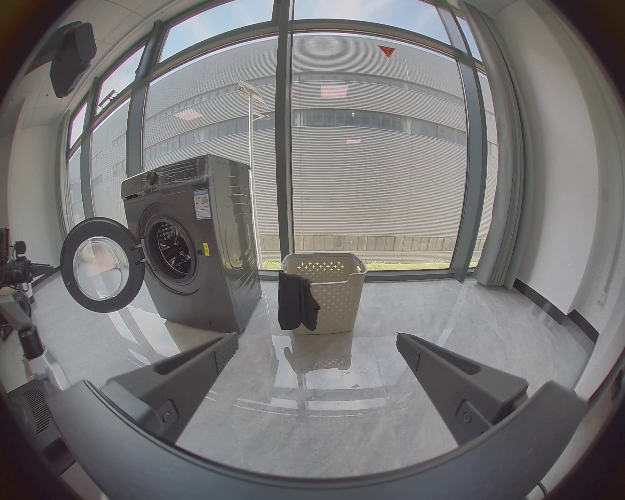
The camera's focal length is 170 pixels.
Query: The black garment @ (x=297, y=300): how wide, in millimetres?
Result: The black garment @ (x=297, y=300): about 162 millimetres.
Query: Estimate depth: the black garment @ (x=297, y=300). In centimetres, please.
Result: Estimated at 67 centimetres.
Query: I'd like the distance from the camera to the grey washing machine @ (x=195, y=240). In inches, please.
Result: Depth: 24 inches.
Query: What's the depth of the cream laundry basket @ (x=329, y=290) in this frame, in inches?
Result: Looks like 28 inches.
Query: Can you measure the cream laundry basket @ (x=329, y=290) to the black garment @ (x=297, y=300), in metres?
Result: The distance is about 0.14 metres.
